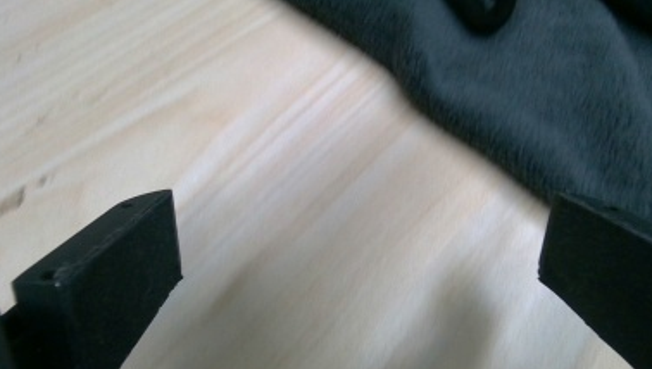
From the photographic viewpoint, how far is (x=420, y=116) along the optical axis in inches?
5.50

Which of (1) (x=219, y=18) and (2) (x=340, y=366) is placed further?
(1) (x=219, y=18)

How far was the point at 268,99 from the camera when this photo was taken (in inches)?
5.58

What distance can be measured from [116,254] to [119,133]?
84mm

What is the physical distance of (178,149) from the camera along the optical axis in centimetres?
13.2

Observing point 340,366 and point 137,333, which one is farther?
point 340,366

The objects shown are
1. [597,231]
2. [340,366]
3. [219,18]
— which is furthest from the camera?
[219,18]

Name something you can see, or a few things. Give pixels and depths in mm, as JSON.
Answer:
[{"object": "grey cloth", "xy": [547, 83], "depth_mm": 139}]

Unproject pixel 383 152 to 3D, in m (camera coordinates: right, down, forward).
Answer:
(0.021, -0.011, 0.134)

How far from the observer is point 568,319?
111 millimetres

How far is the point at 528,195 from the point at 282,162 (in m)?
0.09

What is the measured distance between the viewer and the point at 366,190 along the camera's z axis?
127 millimetres

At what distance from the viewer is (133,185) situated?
0.13 metres

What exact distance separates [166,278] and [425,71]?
0.11 metres

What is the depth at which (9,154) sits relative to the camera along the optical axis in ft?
0.43

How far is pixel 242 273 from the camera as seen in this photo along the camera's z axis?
0.12 metres

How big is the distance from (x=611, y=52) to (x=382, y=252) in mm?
117

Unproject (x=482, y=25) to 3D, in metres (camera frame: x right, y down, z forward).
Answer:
(0.063, -0.064, 0.148)
